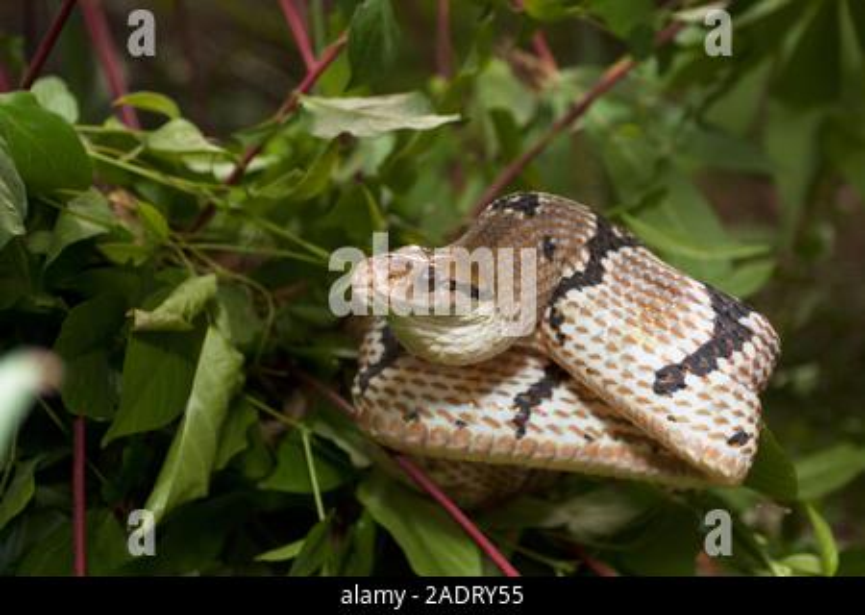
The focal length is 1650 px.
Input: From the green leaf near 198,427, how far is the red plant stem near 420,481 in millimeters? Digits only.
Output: 62
